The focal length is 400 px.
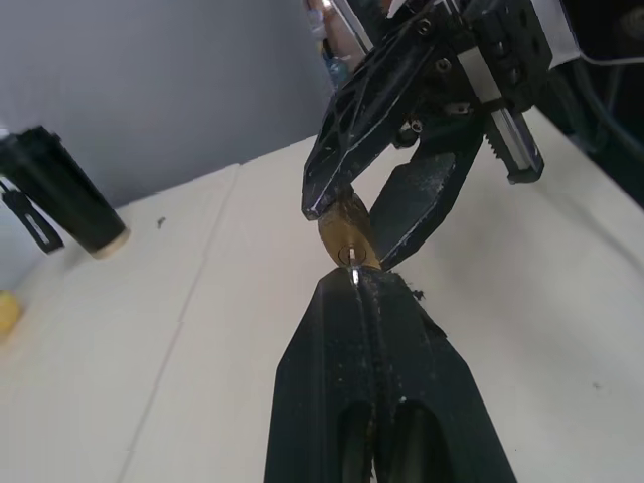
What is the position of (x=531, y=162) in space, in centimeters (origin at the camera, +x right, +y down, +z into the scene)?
(7.7, -3.0, 14.5)

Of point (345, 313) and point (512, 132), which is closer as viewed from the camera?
point (345, 313)

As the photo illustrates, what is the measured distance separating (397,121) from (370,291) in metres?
0.060

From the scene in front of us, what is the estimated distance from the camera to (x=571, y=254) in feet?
0.857

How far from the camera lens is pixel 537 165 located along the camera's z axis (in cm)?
15.4

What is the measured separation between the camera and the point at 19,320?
54.6 cm

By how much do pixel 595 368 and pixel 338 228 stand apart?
7.25 inches

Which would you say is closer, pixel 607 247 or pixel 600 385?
pixel 600 385

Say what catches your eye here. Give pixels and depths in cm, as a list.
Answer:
- key (353,271): 9.4 cm

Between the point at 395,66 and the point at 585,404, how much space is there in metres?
0.186

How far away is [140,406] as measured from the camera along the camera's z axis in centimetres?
32.1

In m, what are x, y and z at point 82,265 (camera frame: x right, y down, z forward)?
(-0.371, 0.033, 0.604)

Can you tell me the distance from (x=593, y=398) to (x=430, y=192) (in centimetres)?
15.3

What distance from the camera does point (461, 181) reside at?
0.436ft

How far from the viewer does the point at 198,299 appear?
1.317 feet

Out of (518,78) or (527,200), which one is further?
(527,200)

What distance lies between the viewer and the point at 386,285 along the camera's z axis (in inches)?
3.20

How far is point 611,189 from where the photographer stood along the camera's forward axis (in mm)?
286
